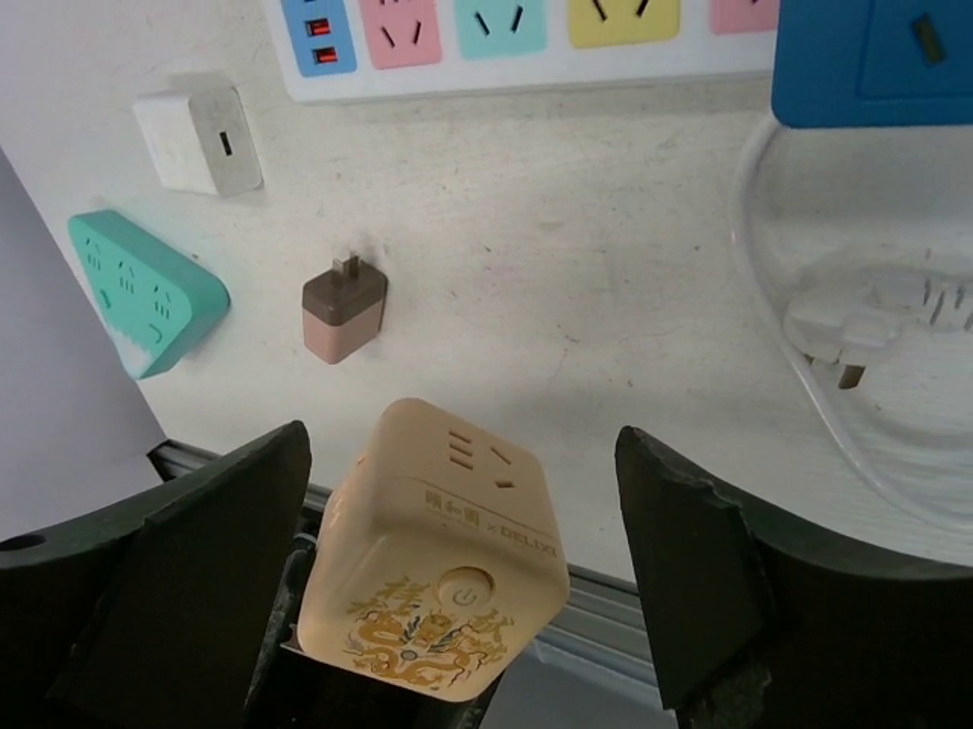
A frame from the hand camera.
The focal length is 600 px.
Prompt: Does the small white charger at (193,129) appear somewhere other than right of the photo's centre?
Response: yes

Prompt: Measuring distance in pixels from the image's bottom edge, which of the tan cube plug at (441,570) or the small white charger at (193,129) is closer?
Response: the tan cube plug

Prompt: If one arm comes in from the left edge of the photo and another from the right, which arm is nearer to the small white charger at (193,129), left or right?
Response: left

